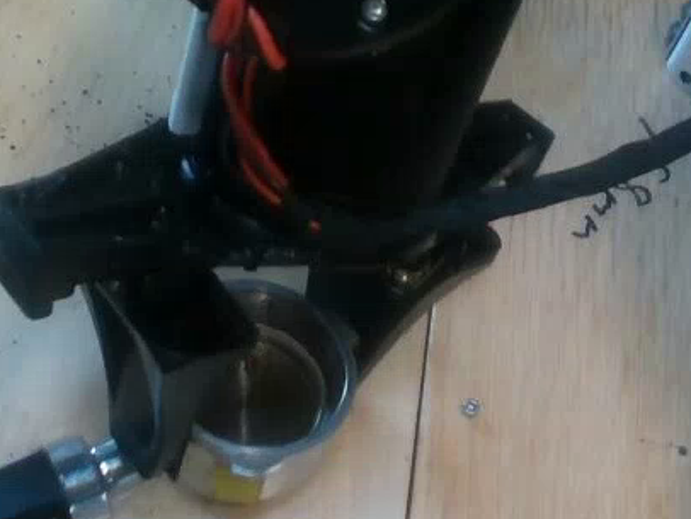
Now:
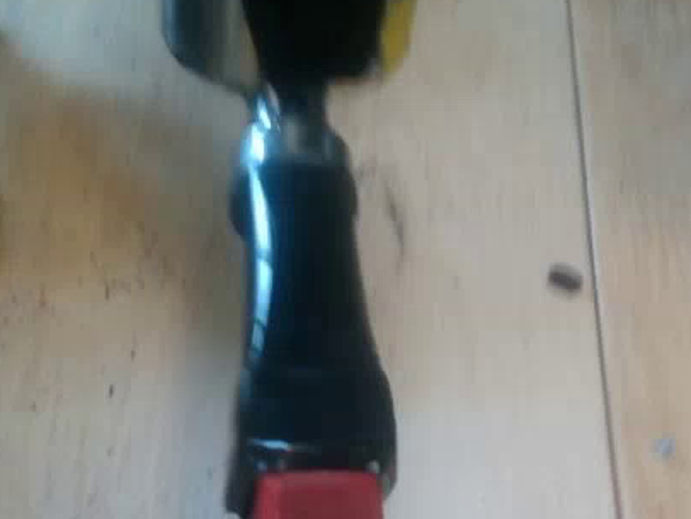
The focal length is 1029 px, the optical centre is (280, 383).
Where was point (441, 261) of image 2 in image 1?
hidden
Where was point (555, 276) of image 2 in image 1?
hidden
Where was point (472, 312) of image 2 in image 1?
hidden
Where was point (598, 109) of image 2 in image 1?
hidden
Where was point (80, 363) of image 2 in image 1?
out of view
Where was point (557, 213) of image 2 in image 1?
hidden
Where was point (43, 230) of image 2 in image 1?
out of view
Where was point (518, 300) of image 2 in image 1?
hidden
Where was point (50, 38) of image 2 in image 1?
out of view
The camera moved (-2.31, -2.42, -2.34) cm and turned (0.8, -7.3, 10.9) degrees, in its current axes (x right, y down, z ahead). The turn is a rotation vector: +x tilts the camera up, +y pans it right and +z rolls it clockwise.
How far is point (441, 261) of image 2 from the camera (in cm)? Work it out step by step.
In image 1: hidden, so can't triangulate
Depth ≈ 38.6 cm
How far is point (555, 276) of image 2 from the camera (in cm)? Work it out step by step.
In image 1: hidden, so can't triangulate
Depth ≈ 37.7 cm
